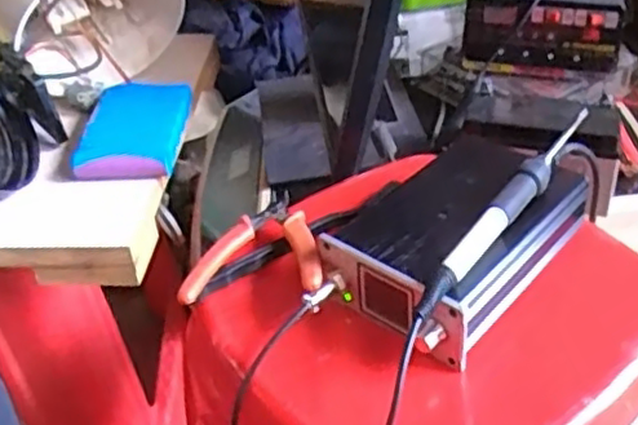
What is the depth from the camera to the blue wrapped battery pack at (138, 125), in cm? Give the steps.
Edges: (73, 176), (190, 87)
Real size parallel to the image plane ~ 11.2 cm
Size in the image = sqrt((190 - 73)**2 + (176 - 87)**2) = 147 px
Focal length ~ 740 px
Distance = focal length * real size / size in the image = 740 * 11.2 / 147 = 56.4 cm
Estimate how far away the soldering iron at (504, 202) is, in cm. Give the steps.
Edges: (587, 109), (419, 318)
Real size parallel to the image plane ~ 16.5 cm
Size in the image = sqrt((587 - 419)**2 + (318 - 109)**2) = 268 px
Distance = focal length * real size / size in the image = 740 * 16.5 / 268 = 45.6 cm
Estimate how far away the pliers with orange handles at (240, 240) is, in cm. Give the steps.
Edges: (176, 295), (323, 278)
Real size parallel to the image plane ~ 9.7 cm
Size in the image = sqrt((323 - 176)**2 + (295 - 278)**2) = 148 px
Distance = focal length * real size / size in the image = 740 * 9.7 / 148 = 48.5 cm
